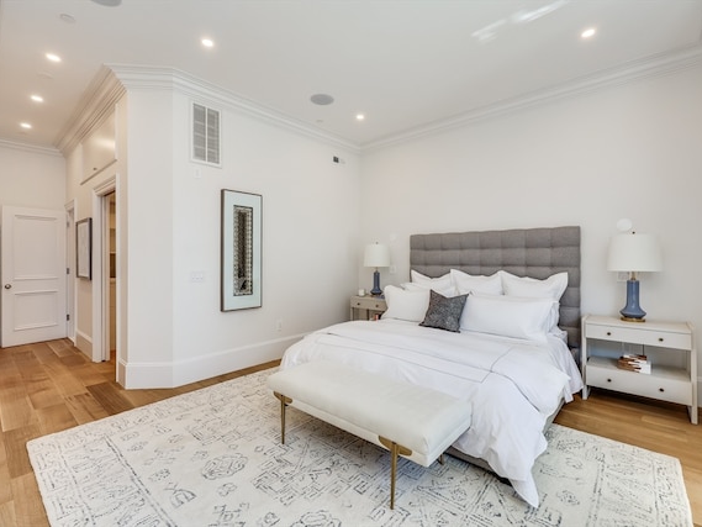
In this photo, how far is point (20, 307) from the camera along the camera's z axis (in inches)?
212

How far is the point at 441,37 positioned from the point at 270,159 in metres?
2.45

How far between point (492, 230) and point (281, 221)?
8.80 feet

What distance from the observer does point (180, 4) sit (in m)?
2.53

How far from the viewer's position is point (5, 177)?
539 cm

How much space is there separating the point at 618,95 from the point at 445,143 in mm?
1856

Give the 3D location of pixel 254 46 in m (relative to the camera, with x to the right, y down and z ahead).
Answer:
(-0.83, -1.89, 3.01)

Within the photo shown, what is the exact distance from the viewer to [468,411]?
198 cm

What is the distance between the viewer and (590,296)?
3.44 metres

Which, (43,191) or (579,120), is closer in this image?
(579,120)

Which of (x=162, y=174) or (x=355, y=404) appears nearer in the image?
(x=355, y=404)

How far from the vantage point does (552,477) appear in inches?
80.7

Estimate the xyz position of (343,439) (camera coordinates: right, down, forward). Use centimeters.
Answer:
(-5, 129, 251)

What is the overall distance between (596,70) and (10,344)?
8339 millimetres

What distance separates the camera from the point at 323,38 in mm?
2887

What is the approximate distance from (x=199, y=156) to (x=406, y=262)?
9.82 ft

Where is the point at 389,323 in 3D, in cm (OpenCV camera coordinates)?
(40, 63, 353)

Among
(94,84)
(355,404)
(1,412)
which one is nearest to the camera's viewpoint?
(355,404)

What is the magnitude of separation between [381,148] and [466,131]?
1396 mm

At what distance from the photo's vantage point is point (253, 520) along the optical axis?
1767 mm

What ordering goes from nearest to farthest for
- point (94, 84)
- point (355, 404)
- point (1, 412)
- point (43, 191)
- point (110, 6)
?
1. point (355, 404)
2. point (110, 6)
3. point (1, 412)
4. point (94, 84)
5. point (43, 191)

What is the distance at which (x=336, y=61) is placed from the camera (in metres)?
3.21
